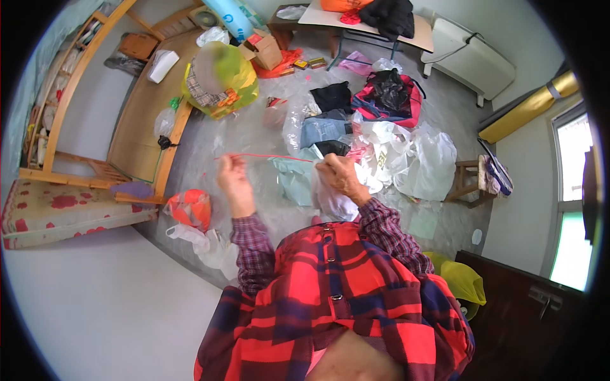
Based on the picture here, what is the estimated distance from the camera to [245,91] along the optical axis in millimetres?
1262

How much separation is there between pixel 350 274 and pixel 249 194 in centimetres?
24.1

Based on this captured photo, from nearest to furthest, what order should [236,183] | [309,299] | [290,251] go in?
[309,299]
[236,183]
[290,251]

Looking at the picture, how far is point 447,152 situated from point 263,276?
1.18 m

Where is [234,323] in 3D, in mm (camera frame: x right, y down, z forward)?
(-88, 180, 224)

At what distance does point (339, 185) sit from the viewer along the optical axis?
0.42 metres

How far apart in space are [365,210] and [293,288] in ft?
0.80

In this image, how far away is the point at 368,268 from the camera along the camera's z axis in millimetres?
282

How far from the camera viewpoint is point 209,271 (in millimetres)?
1401

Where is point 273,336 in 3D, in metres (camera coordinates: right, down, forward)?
(-0.028, 0.159, 0.180)

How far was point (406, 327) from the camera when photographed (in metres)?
0.14

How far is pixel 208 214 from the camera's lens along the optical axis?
1347 millimetres

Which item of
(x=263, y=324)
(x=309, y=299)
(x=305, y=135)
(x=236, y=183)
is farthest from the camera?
(x=305, y=135)

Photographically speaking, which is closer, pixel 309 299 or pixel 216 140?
pixel 309 299

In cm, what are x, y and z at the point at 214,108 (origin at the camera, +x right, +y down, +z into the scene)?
(-61.2, -64.7, 125.5)

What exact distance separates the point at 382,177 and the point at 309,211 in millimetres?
523

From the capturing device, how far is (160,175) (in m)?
1.25

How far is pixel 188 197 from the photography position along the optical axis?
1.24 m

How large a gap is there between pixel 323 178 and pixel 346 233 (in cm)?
13.5

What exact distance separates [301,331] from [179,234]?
131.1cm

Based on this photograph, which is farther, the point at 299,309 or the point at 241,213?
the point at 241,213

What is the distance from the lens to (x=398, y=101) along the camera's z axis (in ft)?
3.66
